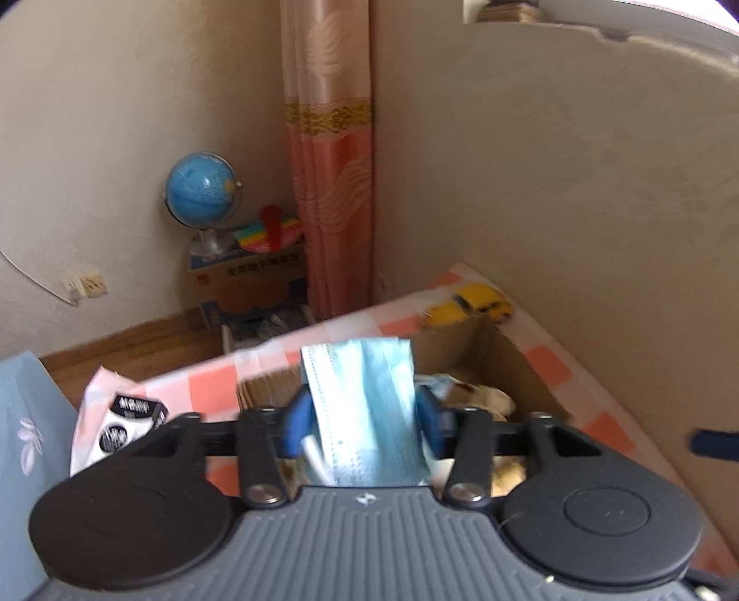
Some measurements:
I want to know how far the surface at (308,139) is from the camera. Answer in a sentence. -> The camera sees the surface at (308,139) at a depth of 628mm.
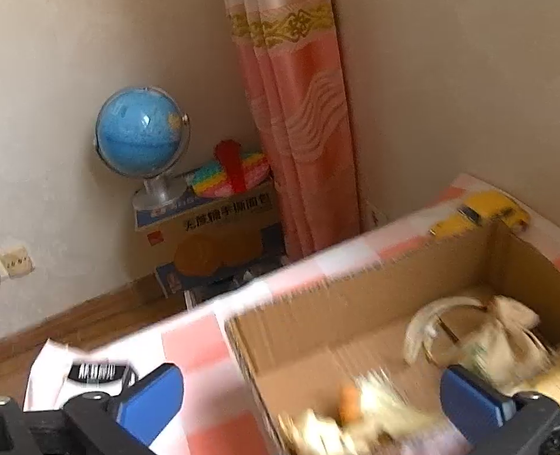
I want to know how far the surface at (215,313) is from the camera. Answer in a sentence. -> The camera sees the surface at (215,313) at a depth of 397mm.
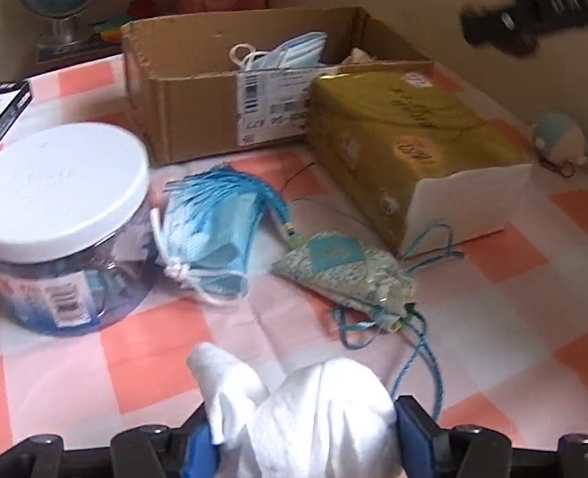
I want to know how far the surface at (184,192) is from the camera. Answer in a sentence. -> The camera sees the surface at (184,192) at a depth of 286mm.
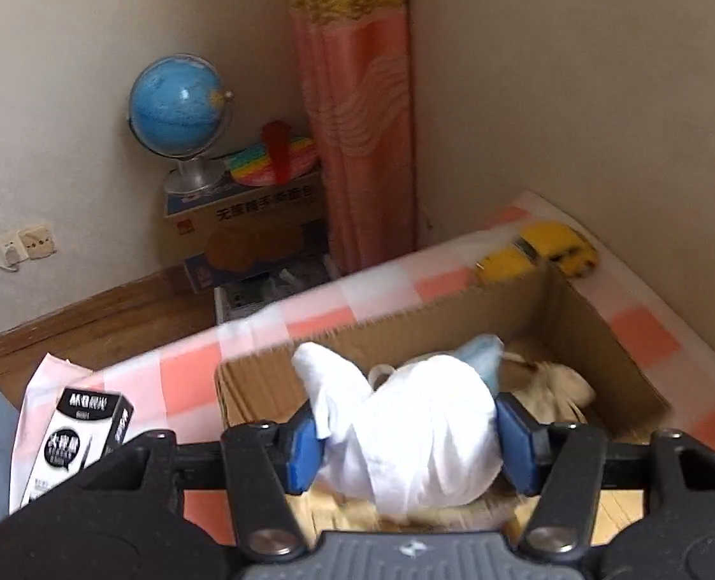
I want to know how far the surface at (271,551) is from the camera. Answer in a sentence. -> The camera sees the surface at (271,551) at a depth of 59mm.
